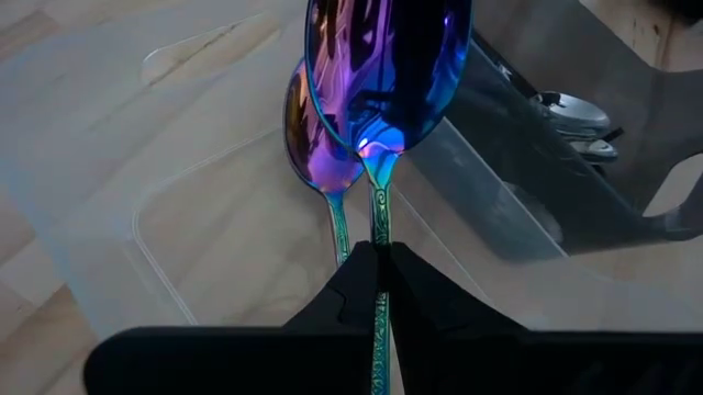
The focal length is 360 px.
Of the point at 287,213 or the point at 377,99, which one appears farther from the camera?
the point at 287,213

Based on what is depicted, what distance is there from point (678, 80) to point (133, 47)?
29.0cm

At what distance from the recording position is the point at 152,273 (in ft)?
0.475

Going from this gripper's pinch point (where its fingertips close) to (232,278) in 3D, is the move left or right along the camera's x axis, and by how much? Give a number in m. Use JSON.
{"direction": "left", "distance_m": 0.062}

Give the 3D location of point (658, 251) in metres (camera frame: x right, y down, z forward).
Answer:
(0.193, 0.032, 0.223)

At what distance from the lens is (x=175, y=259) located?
0.488 ft

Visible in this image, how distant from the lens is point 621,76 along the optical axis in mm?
209

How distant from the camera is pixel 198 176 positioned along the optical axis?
16.4cm

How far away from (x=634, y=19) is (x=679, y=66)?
5.8 centimetres

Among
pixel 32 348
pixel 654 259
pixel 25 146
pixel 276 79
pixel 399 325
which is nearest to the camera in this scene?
pixel 399 325

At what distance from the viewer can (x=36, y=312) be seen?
5.12 inches

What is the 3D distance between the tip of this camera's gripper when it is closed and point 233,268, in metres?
0.077

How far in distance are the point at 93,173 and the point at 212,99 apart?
0.064 metres

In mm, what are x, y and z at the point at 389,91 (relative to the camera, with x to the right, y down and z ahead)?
(10, -30, 98)

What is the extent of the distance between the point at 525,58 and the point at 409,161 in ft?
0.410

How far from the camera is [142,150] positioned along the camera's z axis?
0.162 metres

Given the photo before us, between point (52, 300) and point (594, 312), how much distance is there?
255 mm

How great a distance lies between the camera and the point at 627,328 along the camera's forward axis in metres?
0.195

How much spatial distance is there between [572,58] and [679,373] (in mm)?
240

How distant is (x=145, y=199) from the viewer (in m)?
0.155

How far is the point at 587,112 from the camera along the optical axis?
0.213 m

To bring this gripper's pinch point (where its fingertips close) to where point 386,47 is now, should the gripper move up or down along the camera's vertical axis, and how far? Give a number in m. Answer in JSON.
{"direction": "up", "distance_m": 0.060}

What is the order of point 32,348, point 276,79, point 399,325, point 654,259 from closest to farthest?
point 399,325 < point 32,348 < point 276,79 < point 654,259

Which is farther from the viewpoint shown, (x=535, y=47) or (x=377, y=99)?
(x=535, y=47)

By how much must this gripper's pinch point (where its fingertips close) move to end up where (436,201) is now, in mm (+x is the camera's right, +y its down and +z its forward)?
(35, -19, 83)

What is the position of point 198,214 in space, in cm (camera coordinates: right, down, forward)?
(-6.9, 0.6, 15.8)

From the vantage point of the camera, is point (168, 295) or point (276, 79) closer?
point (168, 295)
